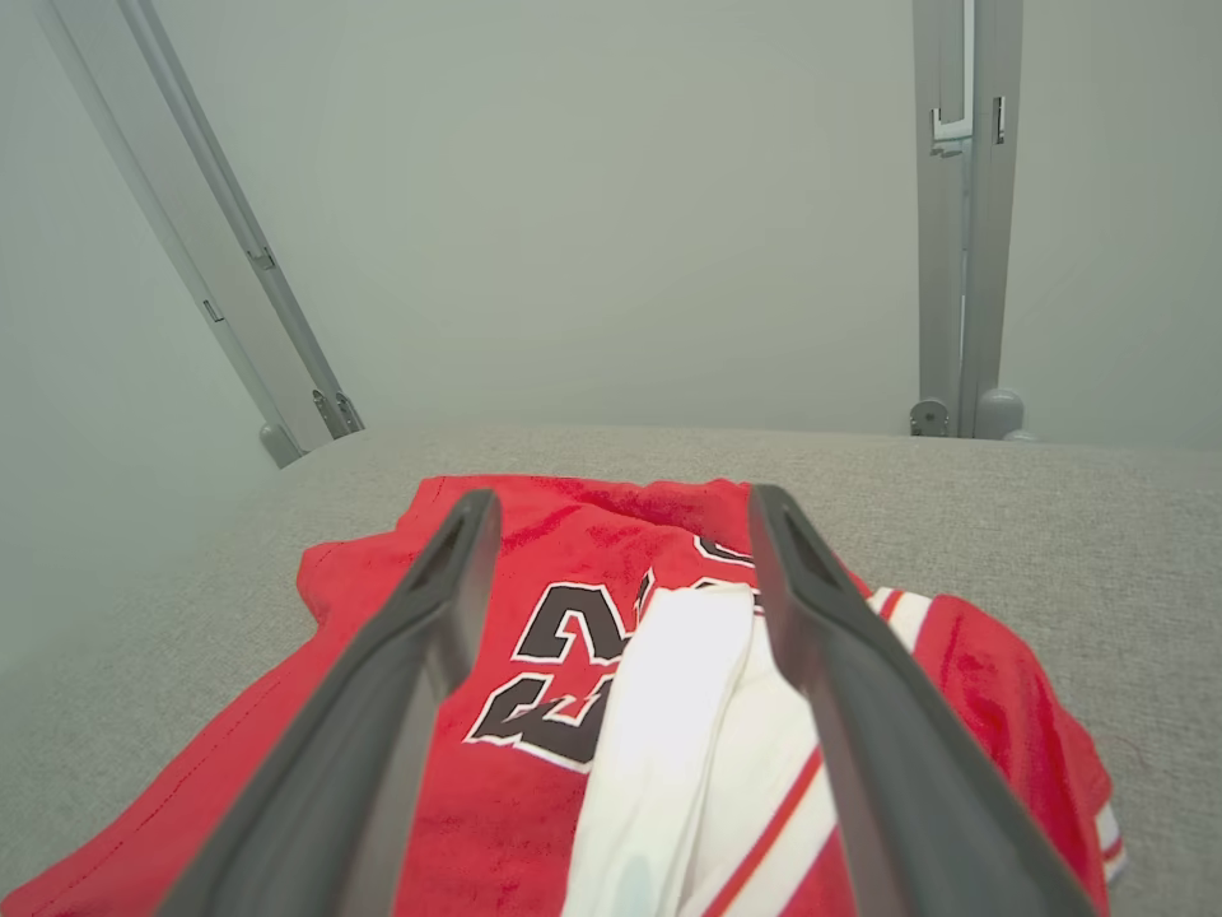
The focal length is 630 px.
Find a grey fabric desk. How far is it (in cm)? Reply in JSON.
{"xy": [1214, 613], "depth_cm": 21.9}
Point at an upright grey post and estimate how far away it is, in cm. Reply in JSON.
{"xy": [951, 231], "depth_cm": 54.7}
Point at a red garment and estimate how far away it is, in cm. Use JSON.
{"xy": [582, 541], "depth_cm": 32.0}
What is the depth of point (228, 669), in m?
0.338
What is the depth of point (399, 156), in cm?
79.0
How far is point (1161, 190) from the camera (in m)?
0.464
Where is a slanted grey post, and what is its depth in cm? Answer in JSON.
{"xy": [209, 255], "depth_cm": 95.0}
